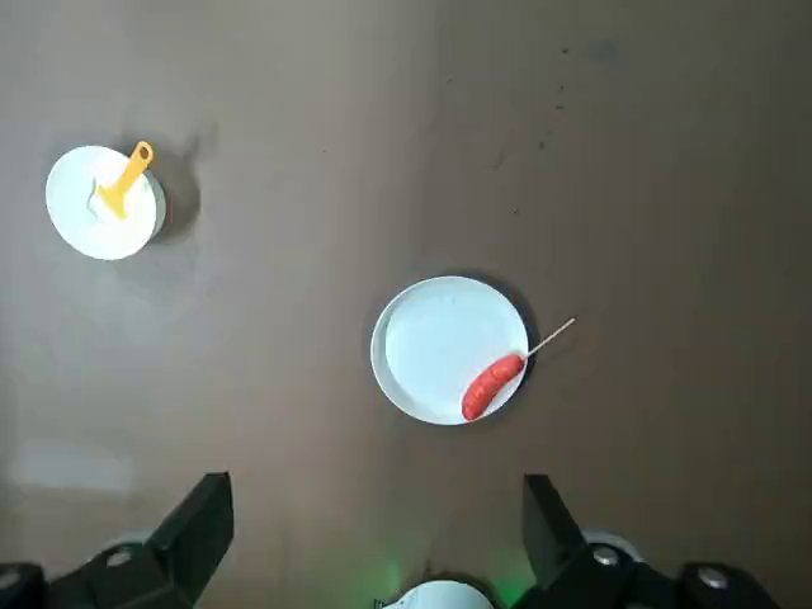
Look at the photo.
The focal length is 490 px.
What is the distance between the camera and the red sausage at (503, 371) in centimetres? 57.2cm
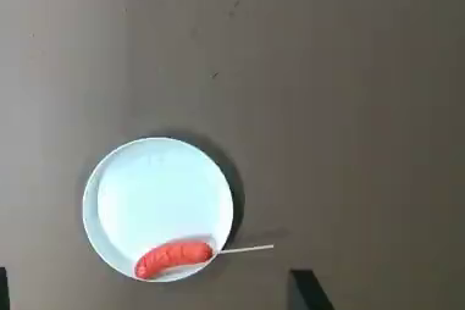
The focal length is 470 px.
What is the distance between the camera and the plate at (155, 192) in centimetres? 58.6cm
